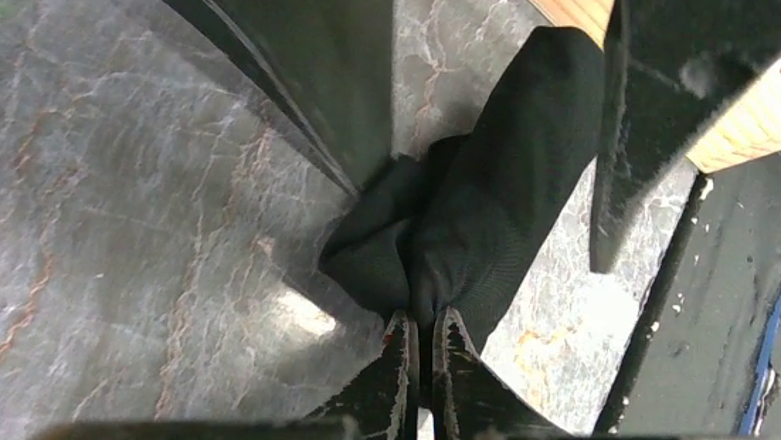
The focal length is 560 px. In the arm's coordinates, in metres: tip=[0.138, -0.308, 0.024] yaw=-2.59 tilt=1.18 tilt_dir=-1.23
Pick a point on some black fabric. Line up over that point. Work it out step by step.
Black fabric: at (448, 230)
Spot straight below the gripper: (406, 330)
Offset right in the image ≈ 0.000 m
Offset up in the image ≈ 0.022 m
Image right, in the arm's axes = (cos(yaw), sin(yaw)) = (cos(-2.59), sin(-2.59)) = (-0.852, -0.524)
Image up, in the arm's axes = (-sin(yaw), cos(yaw)) = (0.524, -0.852)
Move = offset right × image right + offset up × image up = 0.000 × (-0.852, -0.524) + 0.022 × (0.524, -0.852) = (0.012, -0.019) m
New position = tip + move = (0.138, -0.308) + (0.012, -0.019) = (0.150, -0.327) m
Distance to move = √(0.012² + (-0.019)²) = 0.022 m
Lined up already (within 0.02 m)? 0.022 ≥ 0.02, so no
